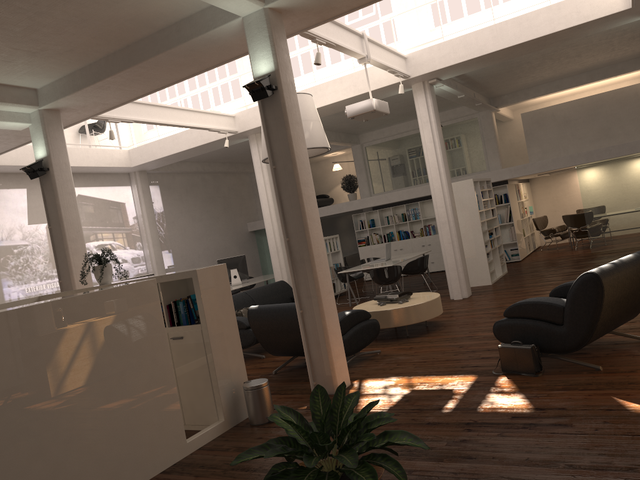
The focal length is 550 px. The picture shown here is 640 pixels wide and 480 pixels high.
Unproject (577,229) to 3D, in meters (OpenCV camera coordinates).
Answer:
(8.24, -0.33, 17.72)

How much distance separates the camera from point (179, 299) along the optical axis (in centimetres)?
675

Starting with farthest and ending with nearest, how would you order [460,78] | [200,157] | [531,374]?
[200,157] → [460,78] → [531,374]

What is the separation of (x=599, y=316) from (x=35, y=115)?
907 cm

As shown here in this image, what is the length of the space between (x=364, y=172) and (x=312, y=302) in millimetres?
13836

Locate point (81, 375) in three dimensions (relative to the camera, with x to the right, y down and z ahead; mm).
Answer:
(-2138, 1219, 4971)

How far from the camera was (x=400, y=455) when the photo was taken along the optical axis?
16.1 feet

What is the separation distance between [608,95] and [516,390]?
1402cm

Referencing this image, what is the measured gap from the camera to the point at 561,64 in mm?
14839

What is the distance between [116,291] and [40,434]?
143cm

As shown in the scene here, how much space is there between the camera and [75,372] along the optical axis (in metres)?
4.93

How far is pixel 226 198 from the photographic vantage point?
840 inches

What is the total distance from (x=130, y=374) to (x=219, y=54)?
506 cm

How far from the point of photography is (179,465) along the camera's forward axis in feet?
18.6

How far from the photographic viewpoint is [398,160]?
1991 cm

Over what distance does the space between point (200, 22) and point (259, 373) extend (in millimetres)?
5368

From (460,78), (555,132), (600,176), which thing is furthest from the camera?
(555,132)

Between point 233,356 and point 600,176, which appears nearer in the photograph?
point 233,356

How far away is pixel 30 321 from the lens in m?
4.64

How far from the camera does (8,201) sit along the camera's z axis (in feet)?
45.8

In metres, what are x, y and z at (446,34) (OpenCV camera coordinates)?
(2.86, -4.64, 12.53)

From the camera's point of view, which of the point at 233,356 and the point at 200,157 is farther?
the point at 200,157

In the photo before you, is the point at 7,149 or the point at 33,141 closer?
the point at 33,141
